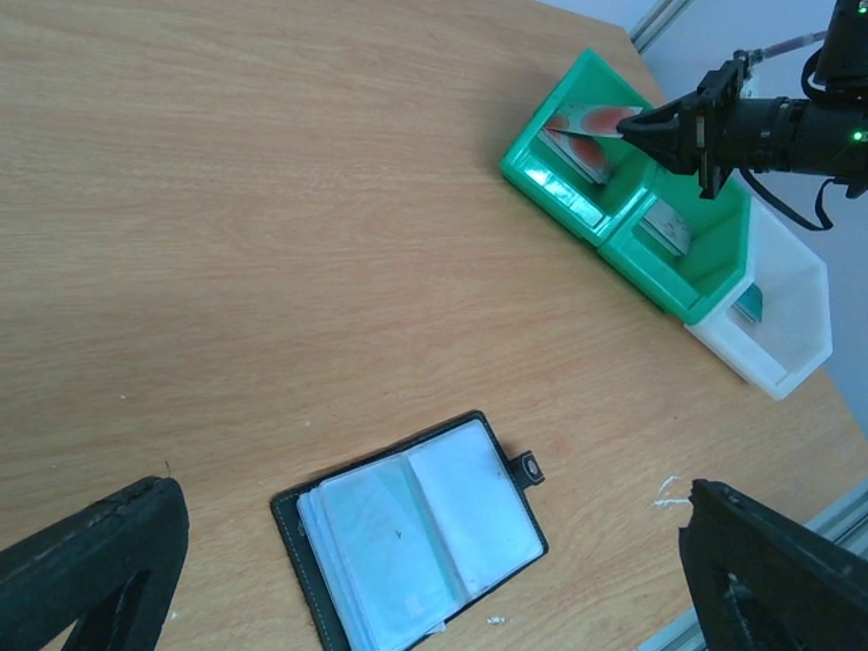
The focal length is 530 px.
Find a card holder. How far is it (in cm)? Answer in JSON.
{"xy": [384, 535], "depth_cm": 29.7}
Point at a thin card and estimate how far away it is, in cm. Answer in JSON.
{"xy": [594, 121], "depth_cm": 53.4}
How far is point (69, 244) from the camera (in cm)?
29.8
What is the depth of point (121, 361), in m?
0.284
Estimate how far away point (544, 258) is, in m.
0.485
